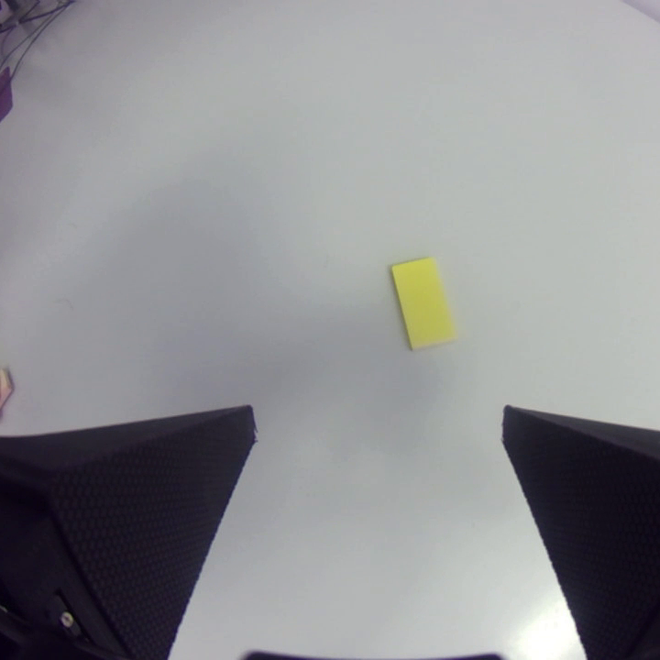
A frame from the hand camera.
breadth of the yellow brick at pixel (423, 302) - 2 centimeters
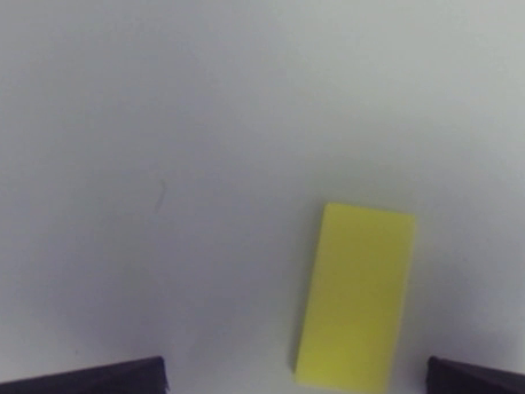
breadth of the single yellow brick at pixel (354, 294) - 2 centimeters
